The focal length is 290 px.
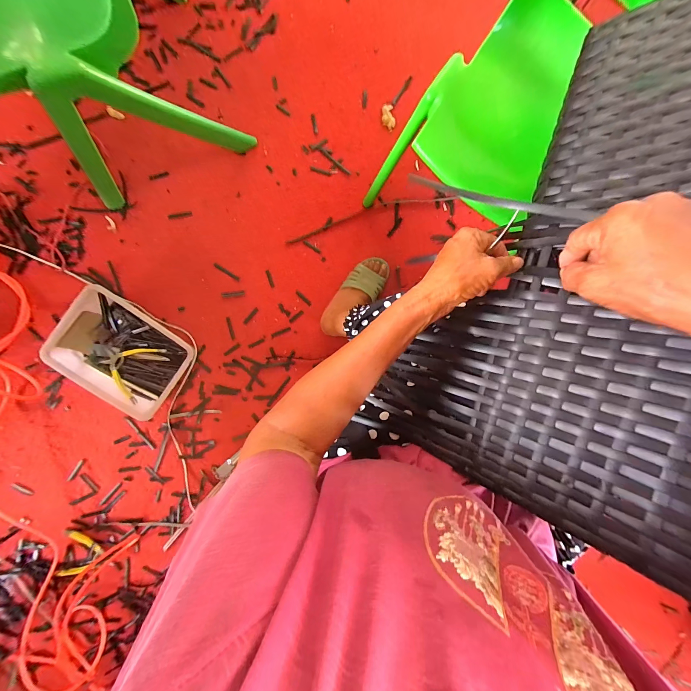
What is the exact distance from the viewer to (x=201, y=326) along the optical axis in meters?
0.741

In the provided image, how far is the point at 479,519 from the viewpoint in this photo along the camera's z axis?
0.801 ft

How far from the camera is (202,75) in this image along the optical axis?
70.6cm

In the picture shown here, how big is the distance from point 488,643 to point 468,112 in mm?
666

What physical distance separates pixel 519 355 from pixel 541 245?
11.7 cm

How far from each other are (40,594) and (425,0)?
182.0cm

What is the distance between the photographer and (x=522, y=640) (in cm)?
16.5

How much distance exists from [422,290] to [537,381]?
5.72 inches

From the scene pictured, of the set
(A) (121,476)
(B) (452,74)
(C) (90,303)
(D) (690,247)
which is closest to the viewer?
(D) (690,247)

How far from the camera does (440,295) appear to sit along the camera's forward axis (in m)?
0.276

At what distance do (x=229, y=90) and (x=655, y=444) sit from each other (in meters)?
1.007

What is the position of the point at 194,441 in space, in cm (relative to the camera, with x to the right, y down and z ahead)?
(-39.6, 25.2, 76.0)

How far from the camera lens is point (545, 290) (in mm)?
293

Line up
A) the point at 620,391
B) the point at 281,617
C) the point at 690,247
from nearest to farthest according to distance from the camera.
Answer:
1. the point at 281,617
2. the point at 690,247
3. the point at 620,391

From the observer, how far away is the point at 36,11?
60.3 cm

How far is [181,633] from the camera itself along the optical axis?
5.48 inches

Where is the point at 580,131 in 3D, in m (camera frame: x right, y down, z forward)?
(0.236, -0.215, 0.291)

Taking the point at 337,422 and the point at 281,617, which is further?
the point at 337,422

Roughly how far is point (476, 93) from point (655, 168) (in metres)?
0.362

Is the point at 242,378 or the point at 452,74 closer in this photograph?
the point at 452,74

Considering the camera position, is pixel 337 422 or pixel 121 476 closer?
pixel 337 422

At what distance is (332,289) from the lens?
2.508ft

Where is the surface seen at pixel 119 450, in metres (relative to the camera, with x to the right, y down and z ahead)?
(-0.606, 0.281, 0.777)
